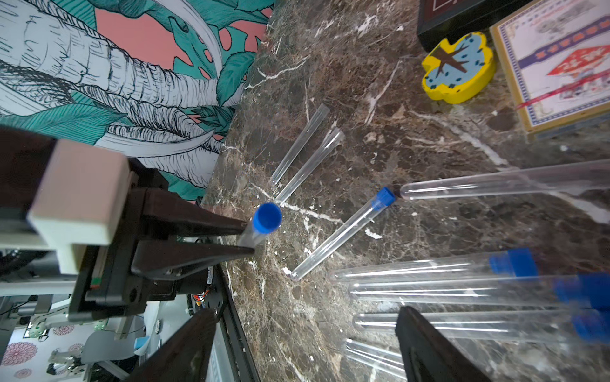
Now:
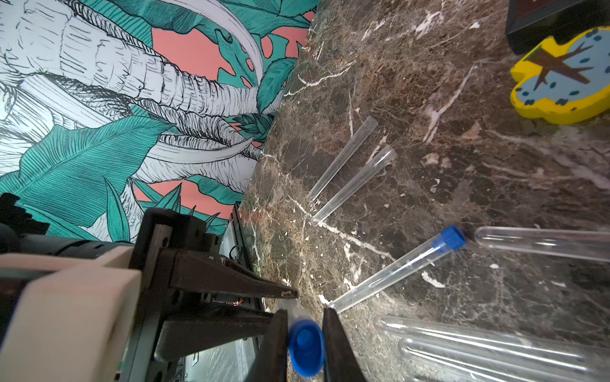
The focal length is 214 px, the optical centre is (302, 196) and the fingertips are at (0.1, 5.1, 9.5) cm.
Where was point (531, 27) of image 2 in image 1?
[433, 30]
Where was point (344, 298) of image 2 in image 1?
[303, 264]
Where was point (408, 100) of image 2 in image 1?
[353, 89]
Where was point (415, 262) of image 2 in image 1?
[359, 221]
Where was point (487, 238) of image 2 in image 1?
[408, 192]
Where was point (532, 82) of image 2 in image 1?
[434, 72]
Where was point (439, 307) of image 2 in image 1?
[378, 253]
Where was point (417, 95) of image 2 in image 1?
[360, 85]
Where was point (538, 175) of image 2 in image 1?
[441, 142]
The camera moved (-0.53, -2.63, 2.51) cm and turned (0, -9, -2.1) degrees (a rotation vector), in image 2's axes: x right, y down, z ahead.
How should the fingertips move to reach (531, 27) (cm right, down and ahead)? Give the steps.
Same point in image 1: (433, 30)
Lens distortion: small
Without the rotation = (433, 30) rotated by (0, 9, 2.1) degrees = (492, 16)
Parallax in x = 492 - 531 = -39 px
Pixels from centre = 492 - 302 = 190 px
Depth = (focal length * move right - pixels from centre * move ahead) / parallax = (214 * (-0.53) - 190 * 2.51) / (-39) = (-113.42 - 476.9) / (-39) = -590.32 / (-39) = 15.1 cm
Right of the camera ≈ 16.2 cm
Down from the camera ≈ -11.2 cm
From the fingertips = (right, down, depth) - fingertips = (16.2, -11.2, 15.1) - (0.1, 5.1, 9.5) = (16.1, -16.3, 5.6) cm
Would closing now pinch that exact spot? no
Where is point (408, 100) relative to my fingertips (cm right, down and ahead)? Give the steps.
Same point in image 1: (353, 89)
Lens distortion: small
Without the rotation = (353, 89) rotated by (0, 9, 2.1) degrees = (394, 86)
Parallax in x = 394 - 408 = -14 px
Pixels from centre = 394 - 302 = 92 px
Depth = (focal length * move right - pixels from centre * move ahead) / parallax = (214 * (-0.53) - 92 * 2.51) / (-14) = (-113.42 - 230.92) / (-14) = -344.34 / (-14) = 24.6 cm
Right of the camera ≈ 12.3 cm
Down from the camera ≈ -10.3 cm
From the fingertips = (right, down, depth) - fingertips = (12.3, -10.3, 24.6) - (0.1, 5.1, 9.5) = (12.2, -15.4, 15.1) cm
Would closing now pinch that exact spot? no
